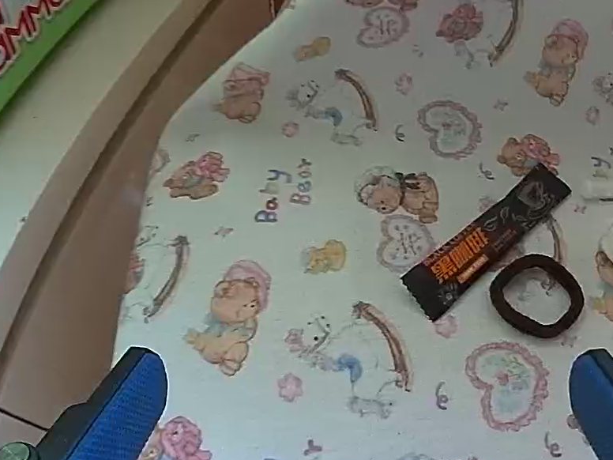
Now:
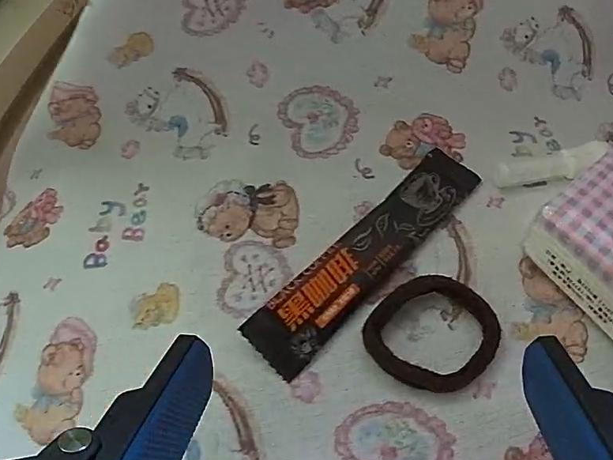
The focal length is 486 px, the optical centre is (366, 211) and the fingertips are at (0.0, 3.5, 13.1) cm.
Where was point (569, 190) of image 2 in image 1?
out of view
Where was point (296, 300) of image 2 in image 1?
[444, 261]
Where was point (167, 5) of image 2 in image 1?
[352, 20]
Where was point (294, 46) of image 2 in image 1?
[436, 66]
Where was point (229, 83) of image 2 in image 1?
[380, 87]
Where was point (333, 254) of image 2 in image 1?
[471, 231]
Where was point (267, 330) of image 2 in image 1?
[422, 281]
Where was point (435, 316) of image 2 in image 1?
[537, 285]
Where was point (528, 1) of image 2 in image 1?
out of view
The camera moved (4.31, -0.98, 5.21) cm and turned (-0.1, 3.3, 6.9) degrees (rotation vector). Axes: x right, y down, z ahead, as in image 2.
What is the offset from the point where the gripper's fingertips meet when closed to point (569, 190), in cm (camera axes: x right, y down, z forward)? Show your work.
Same point in image 1: out of view, so can't triangulate
Depth: about 14.3 cm
Right of the camera: about 6.4 cm
Down from the camera: about -0.6 cm
From the fingertips = (right, down, depth) - fingertips = (6.4, -0.6, 14.3) - (0.0, 3.5, 13.1) = (6.4, -4.1, 1.2) cm
Between the fingers? no
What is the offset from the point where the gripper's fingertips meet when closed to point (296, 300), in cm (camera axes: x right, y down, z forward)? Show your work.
Same point in image 1: (444, 261)
Lens distortion: small
Without the rotation = (444, 261) rotated by (0.1, -3.3, -6.9) degrees = (421, 252)
Disparity in x = 421 - 296 = 125 px
Pixels from centre = 421 - 366 = 55 px
Depth = (focal length * move right - pixels from centre * move ahead) / disparity = (486 * 4.31 - 55 * 5.21) / 125 = (2094.66 - 286.55) / 125 = 1808.11 / 125 = 14.5 cm
Right of the camera = (x - centre x) * depth / focal length = (296 - 366) * 14.5 / 486 = -2.1 cm
Down from the camera = (y - centre y) * depth / focal length = (300 - 211) * 14.5 / 486 = 2.7 cm
From the fingertips = (right, down, depth) - fingertips = (-2.1, 2.7, 14.5) - (0.0, 3.5, 13.1) = (-2.1, -0.8, 1.4) cm
Between the fingers? no
